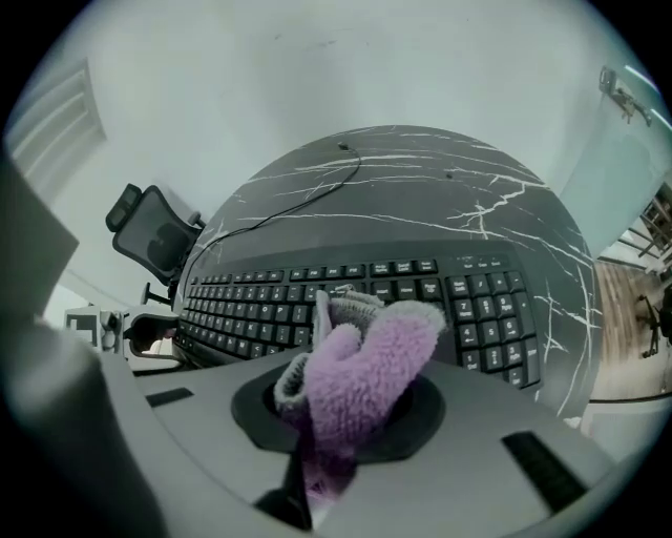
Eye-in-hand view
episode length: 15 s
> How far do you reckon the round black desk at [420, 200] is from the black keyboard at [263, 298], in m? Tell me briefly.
From the round black desk at [420, 200] to the black keyboard at [263, 298] it is 0.231 m.
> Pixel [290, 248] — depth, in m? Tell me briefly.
Looking through the camera, pixel [290, 248] is about 0.212 m away.
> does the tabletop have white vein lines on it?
yes
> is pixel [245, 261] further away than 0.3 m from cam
no
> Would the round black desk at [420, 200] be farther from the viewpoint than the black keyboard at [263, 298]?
yes
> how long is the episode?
15 s
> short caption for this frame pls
Wrist view of a desk wipe-down setup
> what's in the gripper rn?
fuzzy purple and grey cloth
